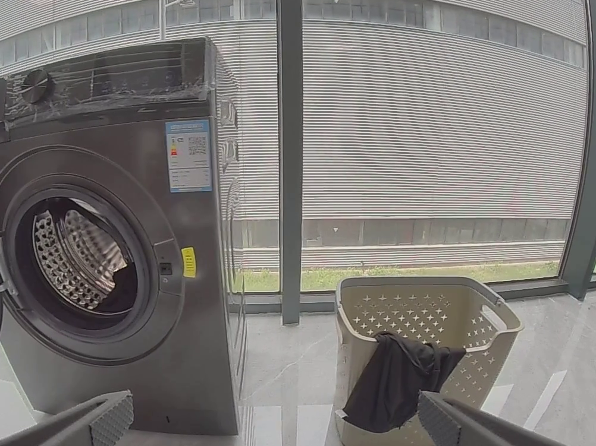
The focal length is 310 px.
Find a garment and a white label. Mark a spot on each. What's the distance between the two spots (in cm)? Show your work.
Garment: at (403, 369), depth: about 48.4 cm
White label: at (189, 137), depth: about 45.3 cm
Difference across the image: about 52.1 cm
Depth difference = 48.4 - 45.3 = 3.1 cm
Distance = sqrt(difference across the image^2 + depth difference^2) = sqrt(52.1^2 + 3.1^2) = 52.2 cm
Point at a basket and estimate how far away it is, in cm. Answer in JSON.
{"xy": [454, 312], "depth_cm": 73.4}
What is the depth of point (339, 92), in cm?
101.5
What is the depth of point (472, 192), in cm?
113.7
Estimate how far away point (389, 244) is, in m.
1.216
